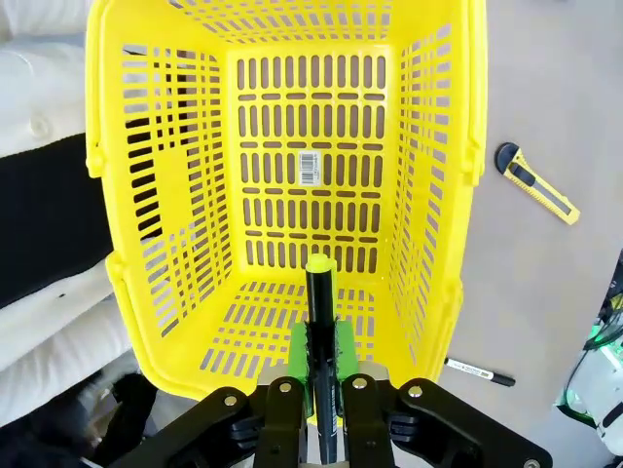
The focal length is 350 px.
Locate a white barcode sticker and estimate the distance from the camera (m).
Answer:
[311,168], 0.382 m

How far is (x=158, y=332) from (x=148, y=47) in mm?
247

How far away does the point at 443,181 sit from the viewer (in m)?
0.217

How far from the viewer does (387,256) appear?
15.86 inches

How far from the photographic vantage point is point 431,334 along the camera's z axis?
0.760 ft

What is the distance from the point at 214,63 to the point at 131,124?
0.432 feet

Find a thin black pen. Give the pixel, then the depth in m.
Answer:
(318,283), 0.133 m

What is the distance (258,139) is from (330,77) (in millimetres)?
105

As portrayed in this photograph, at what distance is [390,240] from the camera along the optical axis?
1.283 feet

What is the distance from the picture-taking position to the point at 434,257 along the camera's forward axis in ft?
0.770

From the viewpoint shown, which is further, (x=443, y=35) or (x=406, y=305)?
(x=406, y=305)

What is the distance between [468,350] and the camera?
0.448m

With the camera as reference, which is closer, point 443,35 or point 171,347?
point 443,35

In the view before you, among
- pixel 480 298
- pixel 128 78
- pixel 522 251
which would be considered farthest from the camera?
pixel 480 298

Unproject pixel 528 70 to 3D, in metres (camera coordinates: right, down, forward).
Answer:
(0.242, -0.185, 0.307)

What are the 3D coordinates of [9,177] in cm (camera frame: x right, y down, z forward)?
(-26.8, -5.3, 22.8)

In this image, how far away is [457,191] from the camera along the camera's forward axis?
0.632ft

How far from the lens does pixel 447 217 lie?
8.24 inches

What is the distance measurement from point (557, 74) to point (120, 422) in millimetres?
2001
